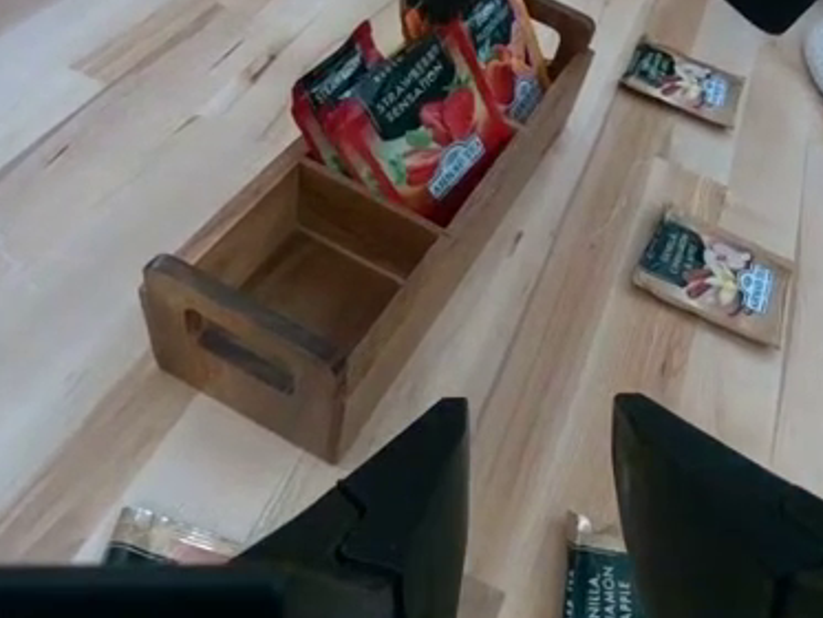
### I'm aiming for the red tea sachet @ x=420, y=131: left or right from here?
left

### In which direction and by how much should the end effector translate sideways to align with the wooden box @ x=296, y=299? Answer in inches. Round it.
3 in left

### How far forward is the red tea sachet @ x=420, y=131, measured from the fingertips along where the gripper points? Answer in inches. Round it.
roughly 8 in

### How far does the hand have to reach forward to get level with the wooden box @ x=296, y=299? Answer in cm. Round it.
roughly 18 cm

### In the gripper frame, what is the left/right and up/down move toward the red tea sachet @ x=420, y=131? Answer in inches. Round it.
1 in left, 1 in up

